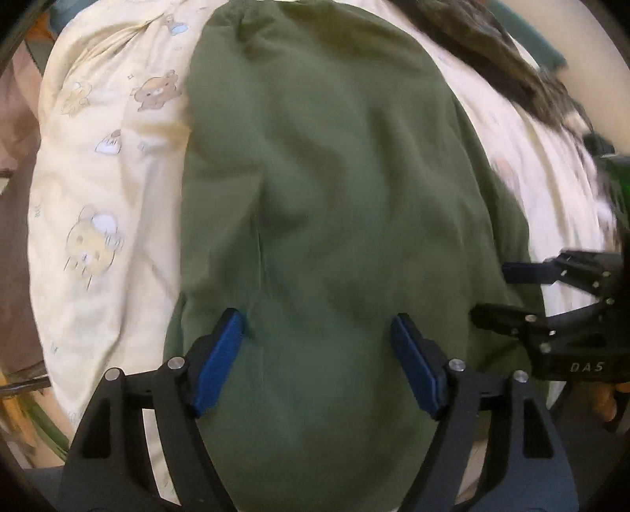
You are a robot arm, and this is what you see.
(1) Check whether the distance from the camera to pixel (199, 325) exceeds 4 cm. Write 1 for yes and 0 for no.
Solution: 1
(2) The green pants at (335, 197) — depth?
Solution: Somewhere near 12.1 cm.
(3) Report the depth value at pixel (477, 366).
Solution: I'd say 12.3 cm.
